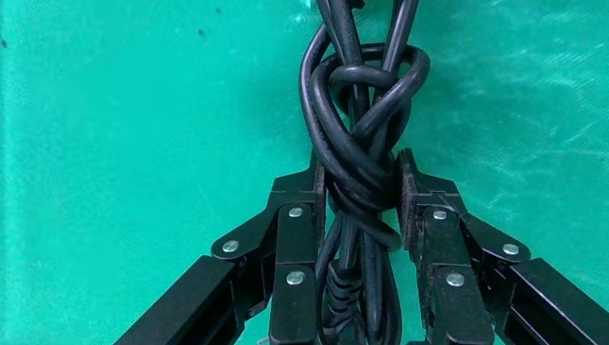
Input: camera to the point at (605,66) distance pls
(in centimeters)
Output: 15.0 centimeters
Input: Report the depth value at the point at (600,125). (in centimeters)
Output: 15.6 centimeters
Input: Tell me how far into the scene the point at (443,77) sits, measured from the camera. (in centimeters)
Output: 16.2 centimeters
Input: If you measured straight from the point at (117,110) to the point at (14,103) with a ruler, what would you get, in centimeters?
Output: 5.1 centimeters
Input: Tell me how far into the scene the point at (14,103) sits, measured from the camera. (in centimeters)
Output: 19.9 centimeters
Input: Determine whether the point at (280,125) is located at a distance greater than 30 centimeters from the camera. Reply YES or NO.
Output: NO
